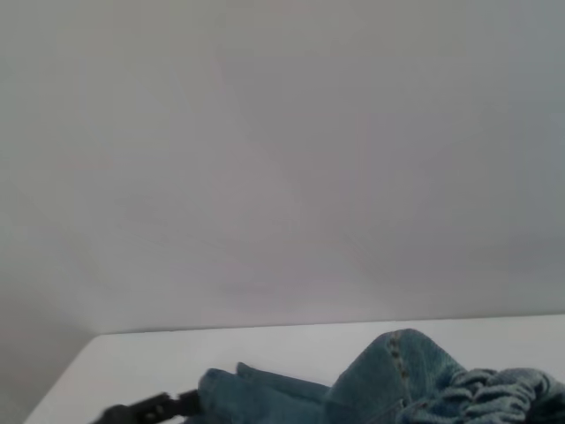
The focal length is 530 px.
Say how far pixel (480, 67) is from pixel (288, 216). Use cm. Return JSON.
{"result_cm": 21.1}

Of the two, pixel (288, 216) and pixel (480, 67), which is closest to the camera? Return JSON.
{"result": "pixel (480, 67)"}

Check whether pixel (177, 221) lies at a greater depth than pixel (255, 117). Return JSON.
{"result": true}

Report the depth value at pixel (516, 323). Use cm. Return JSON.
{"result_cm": 41.9}

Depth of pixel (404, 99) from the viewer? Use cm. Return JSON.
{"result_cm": 33.6}

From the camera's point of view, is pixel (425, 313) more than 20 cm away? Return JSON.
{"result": true}

